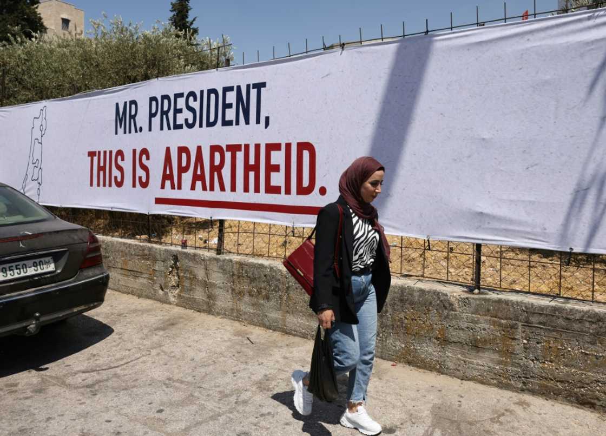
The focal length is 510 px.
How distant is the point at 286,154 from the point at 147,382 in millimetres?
2360

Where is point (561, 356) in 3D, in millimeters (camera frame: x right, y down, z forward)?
(1777, 955, 3502)

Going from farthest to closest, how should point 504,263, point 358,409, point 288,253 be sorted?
1. point 288,253
2. point 504,263
3. point 358,409

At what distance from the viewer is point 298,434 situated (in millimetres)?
3166

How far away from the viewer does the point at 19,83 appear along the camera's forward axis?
12039 mm

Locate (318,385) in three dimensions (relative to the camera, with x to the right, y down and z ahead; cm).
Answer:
(9, 98, 298)

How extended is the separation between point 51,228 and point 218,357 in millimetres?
1881

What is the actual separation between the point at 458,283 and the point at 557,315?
32.4 inches

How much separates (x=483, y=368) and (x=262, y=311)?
219 cm

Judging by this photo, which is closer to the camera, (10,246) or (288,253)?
(10,246)

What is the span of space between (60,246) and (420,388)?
3.19 meters

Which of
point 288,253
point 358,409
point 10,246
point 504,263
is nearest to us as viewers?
point 358,409

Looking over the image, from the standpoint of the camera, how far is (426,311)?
4051 millimetres

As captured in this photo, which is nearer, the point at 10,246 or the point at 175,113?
the point at 10,246

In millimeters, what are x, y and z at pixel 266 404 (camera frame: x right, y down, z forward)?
(-254, 1299, 3547)

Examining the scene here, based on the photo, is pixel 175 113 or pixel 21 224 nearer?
pixel 21 224

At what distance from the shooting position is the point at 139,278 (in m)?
6.23

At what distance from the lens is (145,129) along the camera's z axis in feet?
20.5

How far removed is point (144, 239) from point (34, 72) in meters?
7.32

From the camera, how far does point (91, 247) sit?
4.68 metres

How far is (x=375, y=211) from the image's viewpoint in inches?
124

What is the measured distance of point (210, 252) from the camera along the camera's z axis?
5.75 metres

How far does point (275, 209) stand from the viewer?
16.4ft
